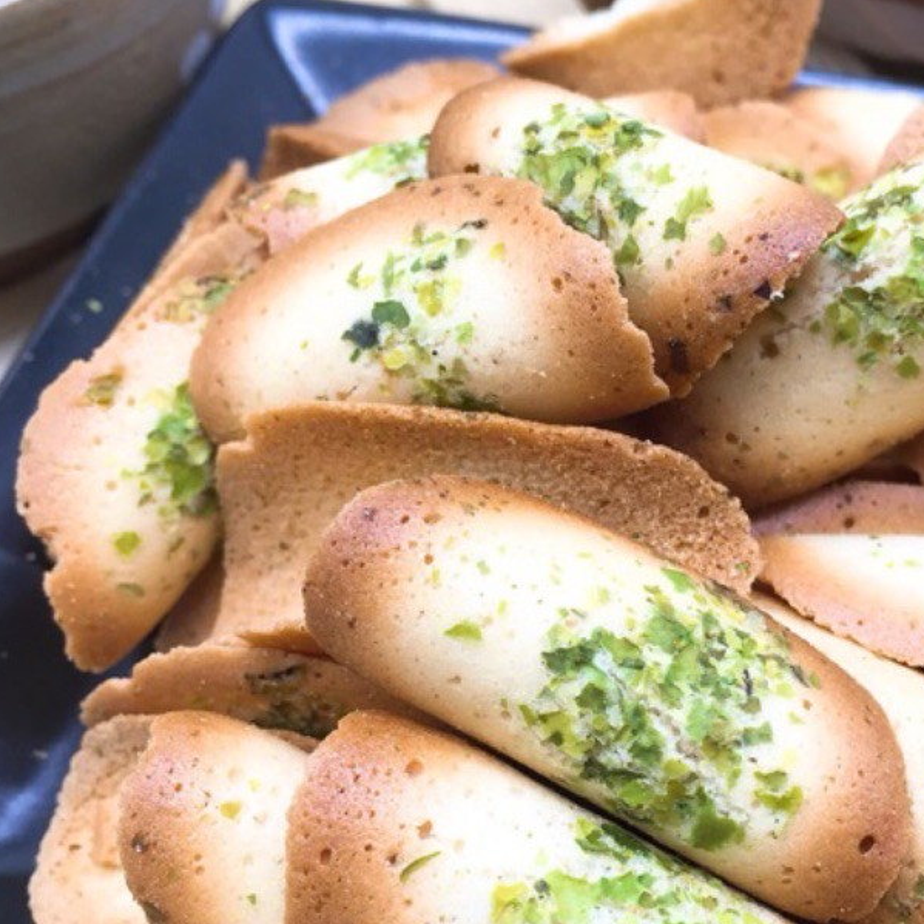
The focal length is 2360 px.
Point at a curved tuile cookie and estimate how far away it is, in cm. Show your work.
Location: (619, 685)
Opposite edges: (332, 528), (906, 847)
Size in the image = √((906 − 332)² + (847 − 528)²) = 657 px
Physical size ≈ 6.7 cm
Depth = focal length × physical size / size in the image = 2360 × 6.7 / 657 = 24.1 cm
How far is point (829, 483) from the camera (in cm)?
28.0
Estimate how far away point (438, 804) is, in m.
0.24
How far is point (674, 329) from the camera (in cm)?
25.8
